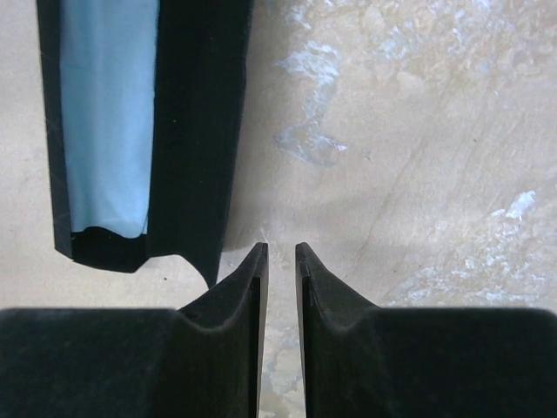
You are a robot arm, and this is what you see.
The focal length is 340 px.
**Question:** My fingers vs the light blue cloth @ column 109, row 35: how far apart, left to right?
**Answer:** left by 0.088 meters

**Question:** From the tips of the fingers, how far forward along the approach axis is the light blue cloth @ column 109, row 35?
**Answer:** about 0.098 meters

